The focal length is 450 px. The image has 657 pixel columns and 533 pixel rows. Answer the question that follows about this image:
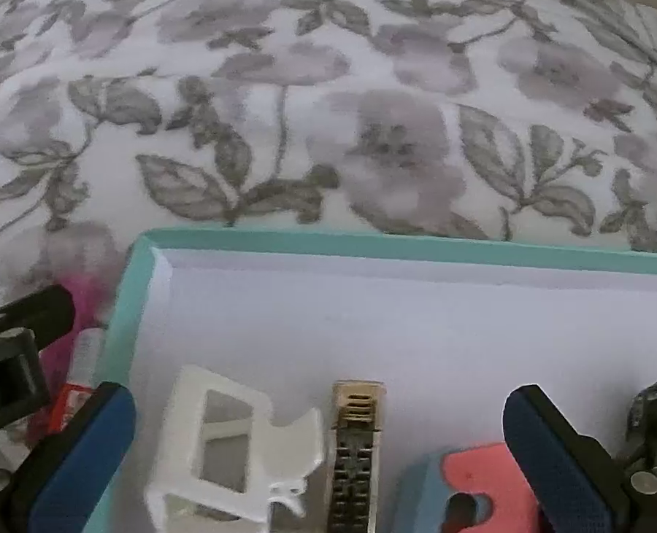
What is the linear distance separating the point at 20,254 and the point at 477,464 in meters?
0.221

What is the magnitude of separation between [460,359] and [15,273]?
0.679 ft

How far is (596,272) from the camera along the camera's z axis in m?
0.159

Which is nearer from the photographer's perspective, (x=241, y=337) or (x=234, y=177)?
(x=241, y=337)

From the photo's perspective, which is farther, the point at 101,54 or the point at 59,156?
the point at 101,54

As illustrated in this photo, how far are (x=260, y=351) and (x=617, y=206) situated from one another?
6.88 inches

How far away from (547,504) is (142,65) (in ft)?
0.906

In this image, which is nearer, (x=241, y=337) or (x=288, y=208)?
(x=241, y=337)

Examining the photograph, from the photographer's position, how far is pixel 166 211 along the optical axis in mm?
191

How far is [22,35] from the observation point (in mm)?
263

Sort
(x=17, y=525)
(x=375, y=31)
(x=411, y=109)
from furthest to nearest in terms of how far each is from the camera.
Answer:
(x=375, y=31) > (x=411, y=109) > (x=17, y=525)

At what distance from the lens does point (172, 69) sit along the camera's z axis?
0.745 feet

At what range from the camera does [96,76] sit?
23.0 centimetres

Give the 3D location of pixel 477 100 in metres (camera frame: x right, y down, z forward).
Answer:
(0.077, -0.084, 0.211)

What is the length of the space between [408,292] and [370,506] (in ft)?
0.266

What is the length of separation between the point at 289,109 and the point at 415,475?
161mm

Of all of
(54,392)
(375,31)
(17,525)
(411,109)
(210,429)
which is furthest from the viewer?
(375,31)

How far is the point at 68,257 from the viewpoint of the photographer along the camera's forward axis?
185mm

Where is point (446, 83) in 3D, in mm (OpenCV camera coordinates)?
(62, -95, 215)

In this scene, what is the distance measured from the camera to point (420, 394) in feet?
0.514

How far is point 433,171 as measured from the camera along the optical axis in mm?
194

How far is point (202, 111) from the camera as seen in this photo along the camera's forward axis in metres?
0.204

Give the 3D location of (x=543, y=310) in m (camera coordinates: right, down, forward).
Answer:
(0.086, 0.018, 0.166)
